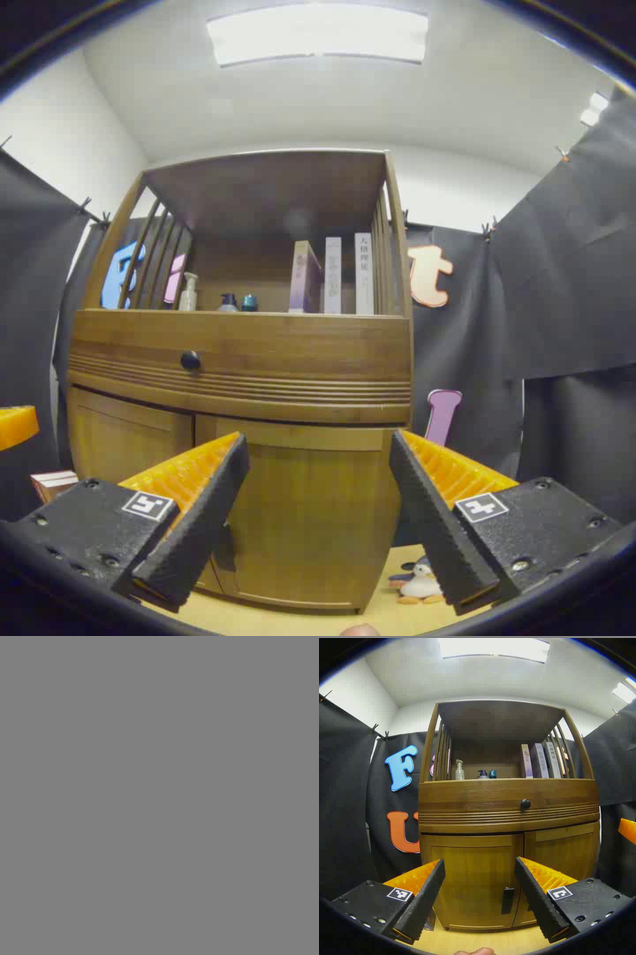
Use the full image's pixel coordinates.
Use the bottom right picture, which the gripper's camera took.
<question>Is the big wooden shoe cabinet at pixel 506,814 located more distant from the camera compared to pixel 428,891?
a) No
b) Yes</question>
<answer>b</answer>
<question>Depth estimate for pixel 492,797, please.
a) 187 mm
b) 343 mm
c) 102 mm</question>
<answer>b</answer>
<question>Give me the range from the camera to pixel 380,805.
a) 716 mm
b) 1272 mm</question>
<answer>a</answer>
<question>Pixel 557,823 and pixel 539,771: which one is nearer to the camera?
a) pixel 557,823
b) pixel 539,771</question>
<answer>a</answer>
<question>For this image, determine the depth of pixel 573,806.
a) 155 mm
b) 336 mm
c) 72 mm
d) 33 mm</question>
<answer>b</answer>
